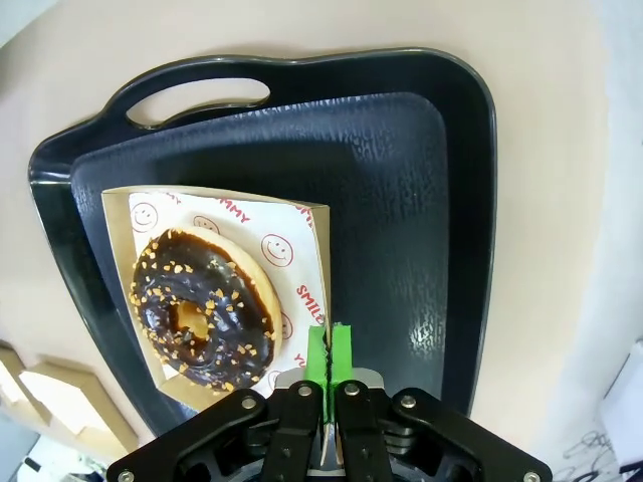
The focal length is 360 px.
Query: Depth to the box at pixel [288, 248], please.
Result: 14.8 cm.
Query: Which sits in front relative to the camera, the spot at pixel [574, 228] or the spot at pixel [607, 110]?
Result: The spot at pixel [607, 110].
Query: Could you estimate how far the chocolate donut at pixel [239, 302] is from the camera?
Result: 14.6 cm.
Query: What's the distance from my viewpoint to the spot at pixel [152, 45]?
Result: 16.6 cm.
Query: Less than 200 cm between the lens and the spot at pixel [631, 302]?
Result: Yes.
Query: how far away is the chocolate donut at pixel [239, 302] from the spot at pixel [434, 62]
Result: 13.0 cm.
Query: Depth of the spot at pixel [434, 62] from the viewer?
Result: 13.6 cm.
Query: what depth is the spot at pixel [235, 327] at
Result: 15.0 cm.
